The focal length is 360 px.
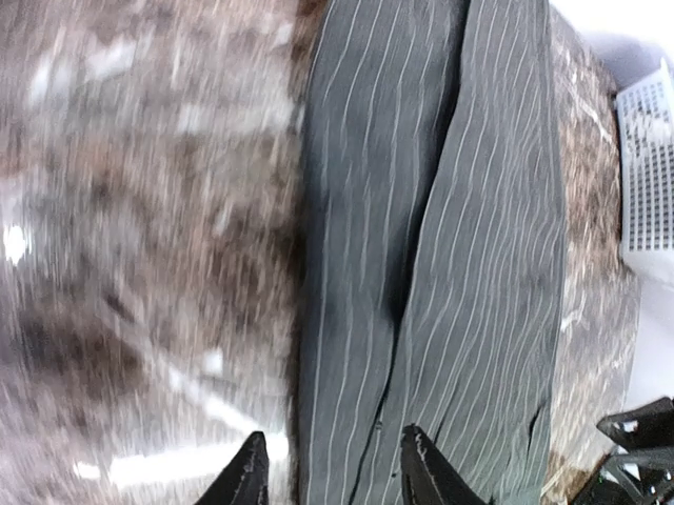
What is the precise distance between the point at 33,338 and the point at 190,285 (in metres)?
0.06

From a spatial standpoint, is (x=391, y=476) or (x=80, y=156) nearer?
(x=80, y=156)

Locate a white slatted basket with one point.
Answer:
(645, 168)

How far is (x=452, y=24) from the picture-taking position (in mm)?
199

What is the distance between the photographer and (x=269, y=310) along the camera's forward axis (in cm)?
14.2

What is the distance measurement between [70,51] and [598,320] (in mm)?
520

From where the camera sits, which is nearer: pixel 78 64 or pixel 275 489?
pixel 78 64

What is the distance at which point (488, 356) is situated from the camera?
211 mm

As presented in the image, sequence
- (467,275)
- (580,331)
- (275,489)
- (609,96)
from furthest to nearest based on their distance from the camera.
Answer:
(609,96), (580,331), (467,275), (275,489)

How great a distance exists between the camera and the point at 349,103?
158mm

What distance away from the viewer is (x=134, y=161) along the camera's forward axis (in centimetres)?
11.3

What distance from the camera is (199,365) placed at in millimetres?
127

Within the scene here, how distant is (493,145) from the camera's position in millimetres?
217

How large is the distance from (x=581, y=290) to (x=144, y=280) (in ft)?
1.25

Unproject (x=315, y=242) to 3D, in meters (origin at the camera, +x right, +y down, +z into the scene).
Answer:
(-0.005, -0.005, 0.152)

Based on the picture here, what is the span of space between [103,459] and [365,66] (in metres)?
0.21

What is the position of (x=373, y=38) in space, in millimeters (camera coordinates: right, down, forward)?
(24, -113, 165)

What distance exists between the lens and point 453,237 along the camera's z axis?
0.19 meters
